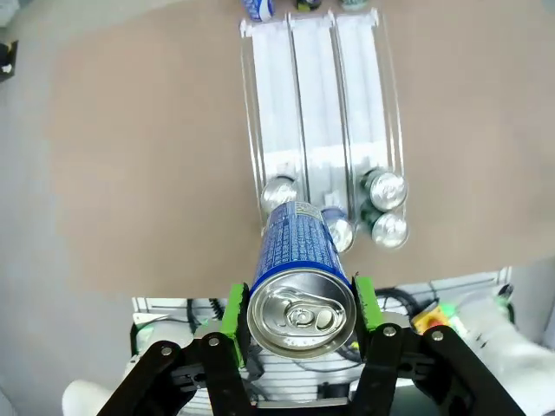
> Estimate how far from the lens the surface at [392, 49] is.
476 millimeters.
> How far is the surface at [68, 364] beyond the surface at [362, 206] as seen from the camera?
814 millimeters.
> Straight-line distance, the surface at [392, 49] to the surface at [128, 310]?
1339 millimeters.
